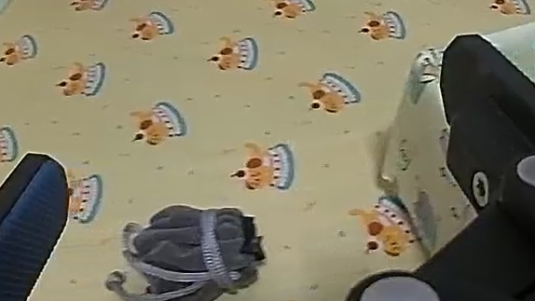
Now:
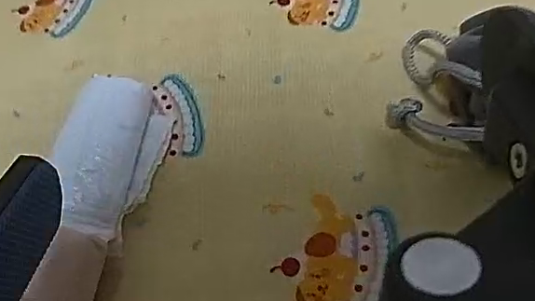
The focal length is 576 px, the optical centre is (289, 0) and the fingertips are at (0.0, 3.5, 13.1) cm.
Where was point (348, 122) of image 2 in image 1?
[83, 288]
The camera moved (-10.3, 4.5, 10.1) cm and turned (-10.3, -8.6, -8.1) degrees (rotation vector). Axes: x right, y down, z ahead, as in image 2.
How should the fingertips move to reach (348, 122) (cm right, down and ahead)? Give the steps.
Match in image 1: (83, 288)
Lens distortion: too large to triangulate
Depth by eye ≈ 19.5 cm
Right of the camera = (x - centre x) * depth / focal length = (348 - 289) * 19.5 / 576 = 2.0 cm
Down from the camera = (y - centre y) * depth / focal length = (122 - 0) * 19.5 / 576 = 4.1 cm
Offset = (right, down, depth) - fingertips = (2.0, 4.1, 19.5) - (0.0, 3.5, 13.1) = (2.0, 0.6, 6.4) cm
Would the fingertips close on that exact spot? no
